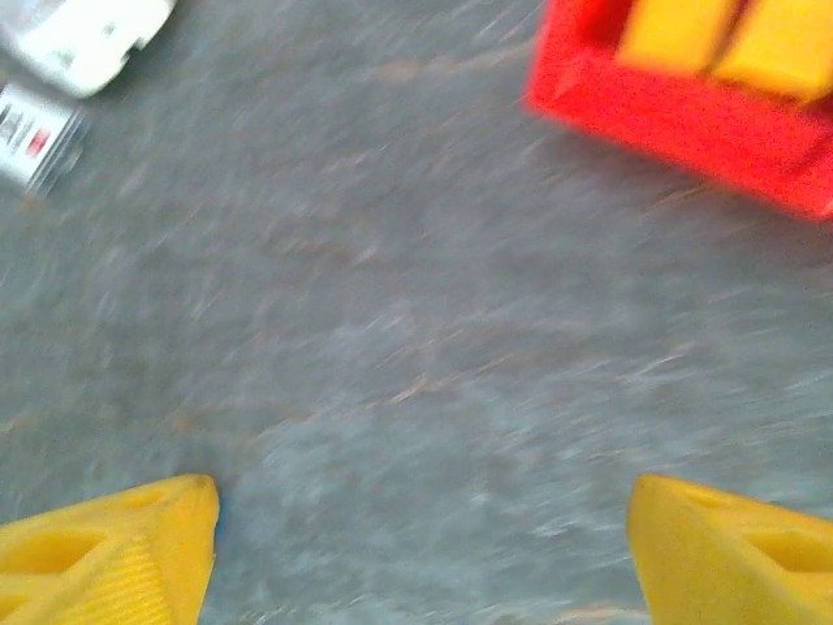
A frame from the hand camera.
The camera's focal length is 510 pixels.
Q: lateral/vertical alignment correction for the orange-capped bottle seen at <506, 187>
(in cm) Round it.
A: No orange-capped bottle in view.
Q: Point to the tray.
A: <678, 117>
